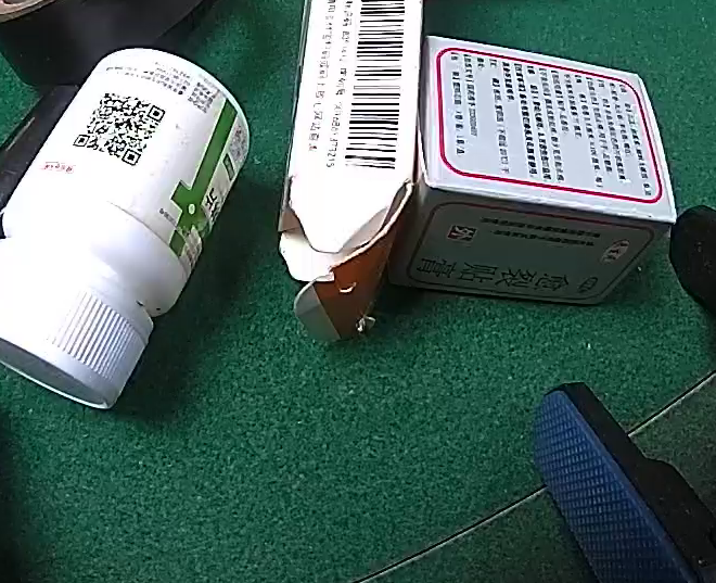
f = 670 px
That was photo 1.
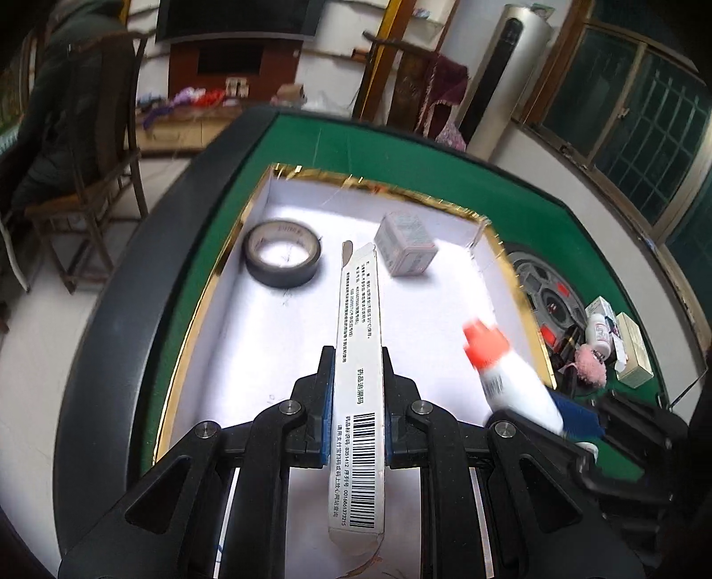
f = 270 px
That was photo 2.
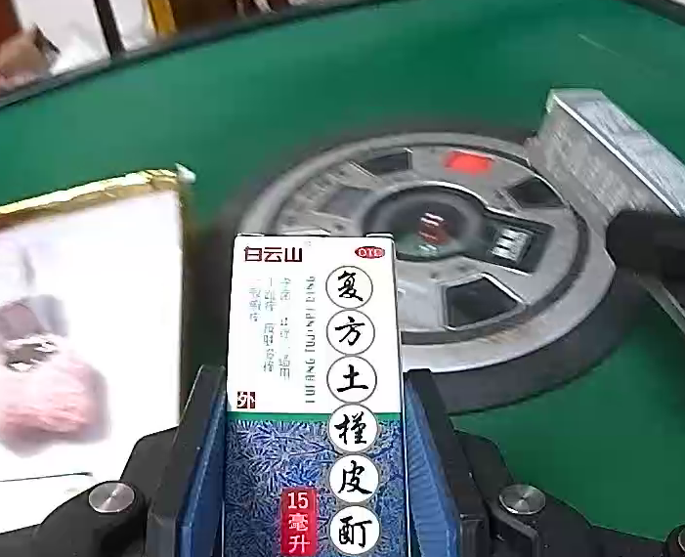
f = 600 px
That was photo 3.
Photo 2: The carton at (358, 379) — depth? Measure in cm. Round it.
9 cm.
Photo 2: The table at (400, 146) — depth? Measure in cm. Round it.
45 cm.
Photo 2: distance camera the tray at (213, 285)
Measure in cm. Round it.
14 cm.
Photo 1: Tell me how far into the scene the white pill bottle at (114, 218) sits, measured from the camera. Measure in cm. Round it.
10 cm.
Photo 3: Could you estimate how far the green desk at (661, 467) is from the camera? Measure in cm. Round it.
18 cm.
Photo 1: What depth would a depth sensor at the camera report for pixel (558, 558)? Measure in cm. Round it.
12 cm.
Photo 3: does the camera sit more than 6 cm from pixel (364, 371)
Yep.
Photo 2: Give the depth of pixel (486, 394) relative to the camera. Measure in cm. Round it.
11 cm.
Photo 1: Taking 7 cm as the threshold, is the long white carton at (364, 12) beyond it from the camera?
Yep.
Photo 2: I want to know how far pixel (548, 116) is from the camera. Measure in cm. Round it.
129 cm.
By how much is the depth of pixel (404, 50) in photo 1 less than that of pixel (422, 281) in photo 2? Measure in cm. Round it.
12 cm.
